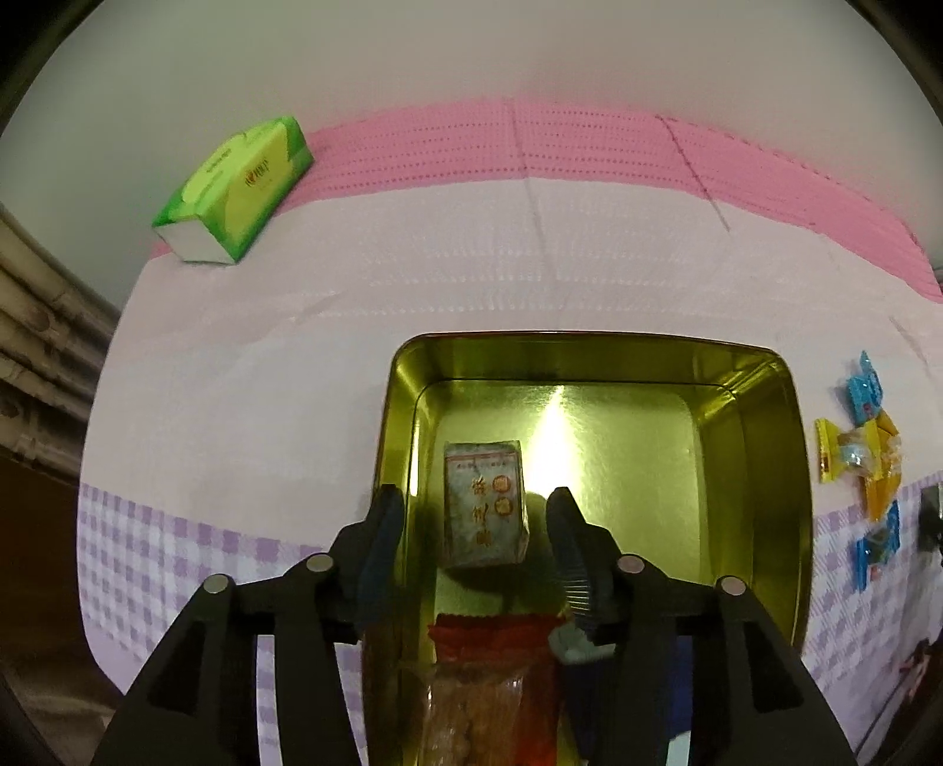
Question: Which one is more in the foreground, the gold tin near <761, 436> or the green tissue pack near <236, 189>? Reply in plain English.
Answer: Of the green tissue pack near <236, 189> and the gold tin near <761, 436>, the one nearer the lens is the gold tin.

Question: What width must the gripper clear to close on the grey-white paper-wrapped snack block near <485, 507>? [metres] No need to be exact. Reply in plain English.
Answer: Side to side, the width of the grey-white paper-wrapped snack block near <485, 507> is about 0.03 metres.

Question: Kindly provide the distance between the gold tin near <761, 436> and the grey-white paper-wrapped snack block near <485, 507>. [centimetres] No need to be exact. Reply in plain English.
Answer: The gold tin near <761, 436> and the grey-white paper-wrapped snack block near <485, 507> sit about 14 centimetres from each other.

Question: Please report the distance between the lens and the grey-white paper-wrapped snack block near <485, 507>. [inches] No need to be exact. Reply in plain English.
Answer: From where the picture was taken, the grey-white paper-wrapped snack block near <485, 507> is about 5 inches away.

